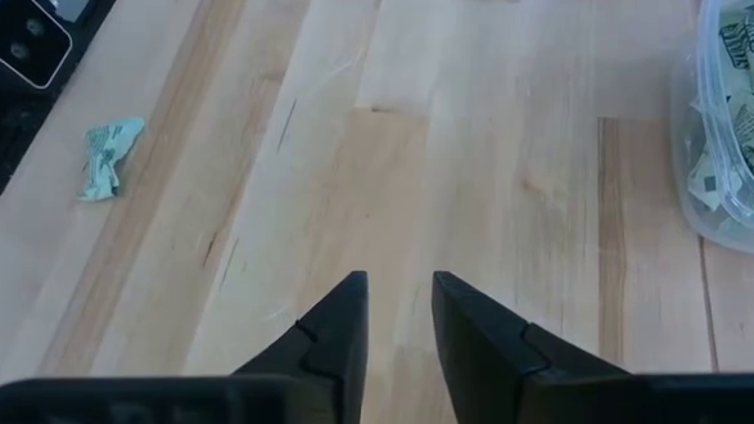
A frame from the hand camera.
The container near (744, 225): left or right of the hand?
Going by the photo, right.
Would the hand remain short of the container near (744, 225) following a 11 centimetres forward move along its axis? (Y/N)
N
